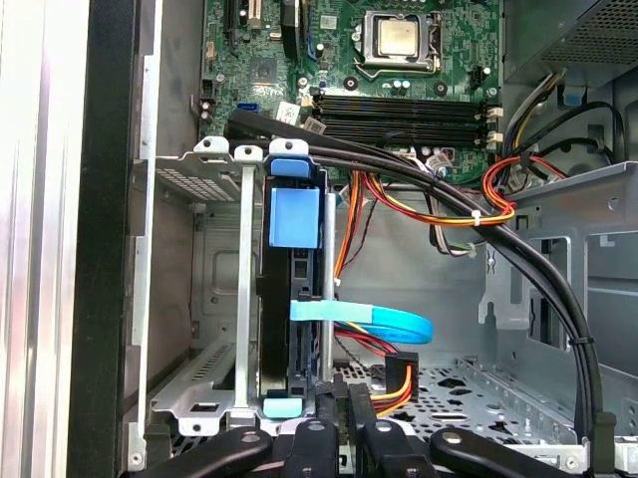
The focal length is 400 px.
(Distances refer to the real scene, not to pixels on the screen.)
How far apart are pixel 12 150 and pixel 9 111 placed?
3.3cm

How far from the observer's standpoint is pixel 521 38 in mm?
312

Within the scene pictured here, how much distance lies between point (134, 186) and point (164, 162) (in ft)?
0.084

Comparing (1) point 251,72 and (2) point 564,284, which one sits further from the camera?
(1) point 251,72

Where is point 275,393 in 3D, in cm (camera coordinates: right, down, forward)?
(-1.9, 6.6, 17.4)

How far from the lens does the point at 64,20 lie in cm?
32.9

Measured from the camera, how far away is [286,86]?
0.318m

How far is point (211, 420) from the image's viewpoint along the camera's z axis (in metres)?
0.169

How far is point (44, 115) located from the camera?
32.6cm

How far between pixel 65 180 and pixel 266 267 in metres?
0.248

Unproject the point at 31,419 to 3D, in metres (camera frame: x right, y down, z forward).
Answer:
(-0.237, 0.145, 0.321)

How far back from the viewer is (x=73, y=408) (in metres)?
0.150

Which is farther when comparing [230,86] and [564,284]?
[230,86]

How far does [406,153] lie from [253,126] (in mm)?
118

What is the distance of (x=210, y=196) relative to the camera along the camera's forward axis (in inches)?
11.24

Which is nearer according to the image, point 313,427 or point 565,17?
point 313,427

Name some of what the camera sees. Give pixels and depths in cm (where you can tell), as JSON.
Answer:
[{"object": "metal drive cage", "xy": [200, 300], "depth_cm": 32.0}, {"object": "blue flat cable", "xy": [374, 321]}, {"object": "disk", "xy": [277, 330], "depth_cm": 17.7}]

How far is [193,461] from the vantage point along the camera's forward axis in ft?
0.307
